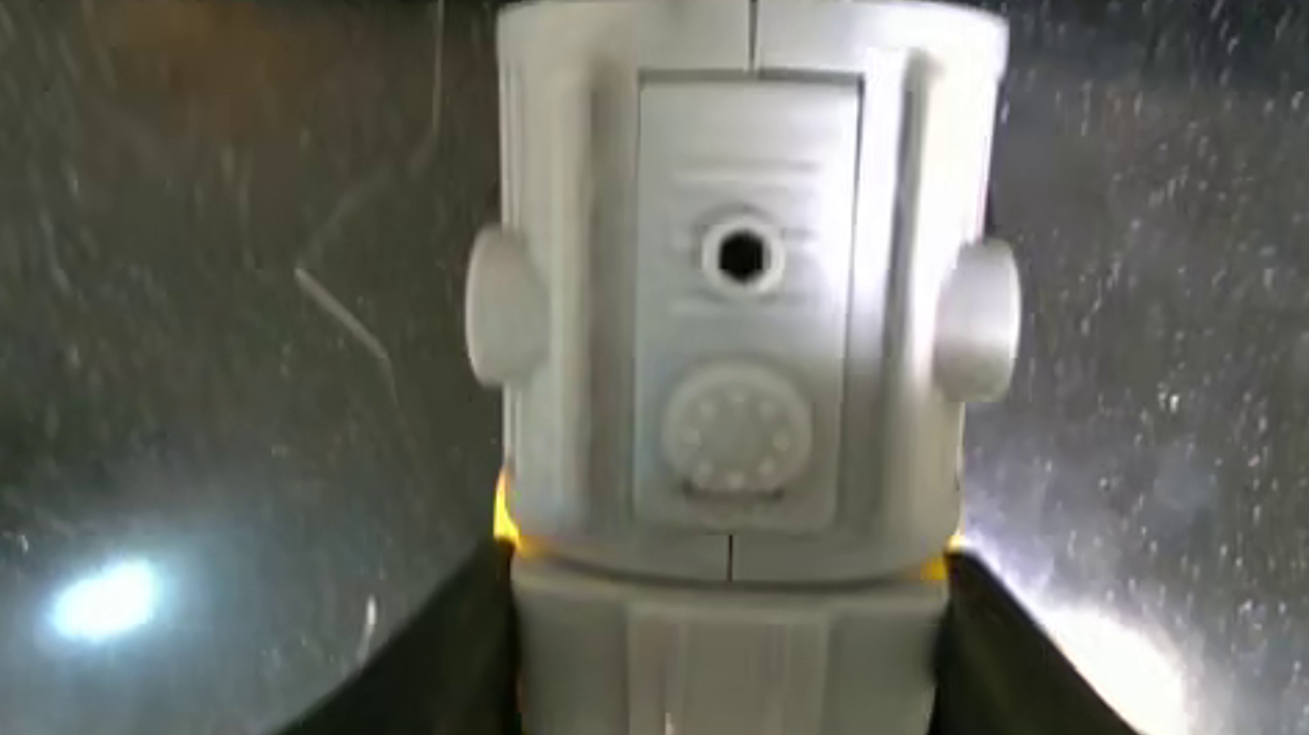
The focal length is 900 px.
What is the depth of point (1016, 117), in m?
0.147
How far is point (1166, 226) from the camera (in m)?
0.147
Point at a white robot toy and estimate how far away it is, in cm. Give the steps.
Pixel: (741, 300)
Endpoints: (483, 384), (1008, 384)
Apparent size = 1008 − 483 = 525 px
Physical size ≈ 4.7 cm
Depth = focal length × physical size / apparent size = 900 × 4.7 / 525 = 8.1 cm
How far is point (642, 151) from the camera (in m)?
0.076
